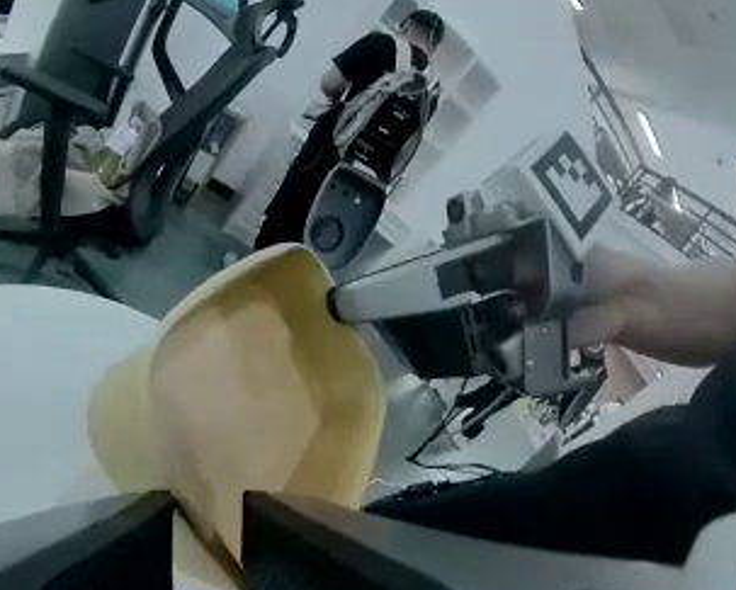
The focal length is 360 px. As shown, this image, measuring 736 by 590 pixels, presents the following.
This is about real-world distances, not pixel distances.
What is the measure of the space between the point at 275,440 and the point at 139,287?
141.0cm

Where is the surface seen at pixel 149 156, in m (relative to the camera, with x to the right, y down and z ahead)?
(-0.496, -0.353, 0.748)

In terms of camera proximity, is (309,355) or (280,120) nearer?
(309,355)

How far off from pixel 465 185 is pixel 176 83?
239.6 cm

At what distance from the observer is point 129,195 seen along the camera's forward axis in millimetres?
768

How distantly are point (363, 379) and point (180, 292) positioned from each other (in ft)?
4.945

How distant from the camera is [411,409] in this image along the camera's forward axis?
2.495 metres

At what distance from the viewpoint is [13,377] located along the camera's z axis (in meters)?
0.204

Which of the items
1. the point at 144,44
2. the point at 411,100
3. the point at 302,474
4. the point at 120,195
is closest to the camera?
the point at 302,474

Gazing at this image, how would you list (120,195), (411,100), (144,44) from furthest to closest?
1. (411,100)
2. (144,44)
3. (120,195)

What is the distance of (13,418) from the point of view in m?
0.184

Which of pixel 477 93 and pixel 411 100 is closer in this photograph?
pixel 411 100

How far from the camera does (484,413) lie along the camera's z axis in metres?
2.703

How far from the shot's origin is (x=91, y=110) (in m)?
0.546

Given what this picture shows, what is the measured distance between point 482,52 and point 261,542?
308.0 centimetres

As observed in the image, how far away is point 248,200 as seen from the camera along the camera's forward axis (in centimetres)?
216.7

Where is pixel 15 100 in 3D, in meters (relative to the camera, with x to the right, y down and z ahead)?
(-1.534, -1.013, 1.080)

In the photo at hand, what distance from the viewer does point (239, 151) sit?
93.31 inches

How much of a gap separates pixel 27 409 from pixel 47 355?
64 mm

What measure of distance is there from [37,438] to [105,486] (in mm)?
71

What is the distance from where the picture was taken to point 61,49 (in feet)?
2.692

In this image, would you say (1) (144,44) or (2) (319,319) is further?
(1) (144,44)

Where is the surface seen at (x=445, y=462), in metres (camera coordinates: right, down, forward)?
(0.540, 1.031, 2.329)
